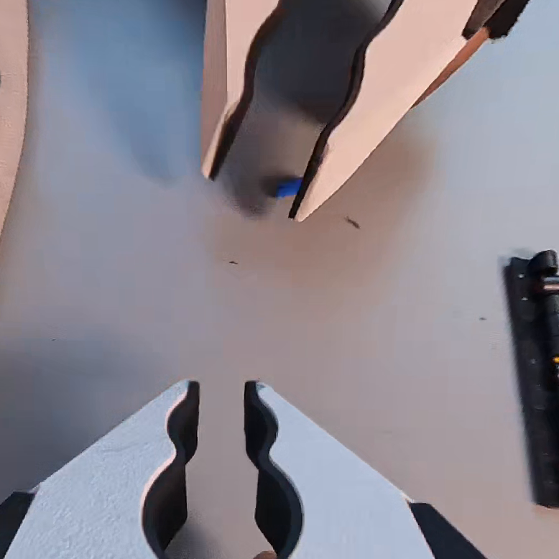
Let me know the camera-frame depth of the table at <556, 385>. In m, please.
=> 0.193 m
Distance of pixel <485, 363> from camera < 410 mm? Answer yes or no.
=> yes
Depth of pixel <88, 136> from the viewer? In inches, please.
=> 9.1 in
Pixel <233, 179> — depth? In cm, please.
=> 22.7 cm
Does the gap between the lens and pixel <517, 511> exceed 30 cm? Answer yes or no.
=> no
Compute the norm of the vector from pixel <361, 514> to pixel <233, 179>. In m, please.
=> 0.160 m
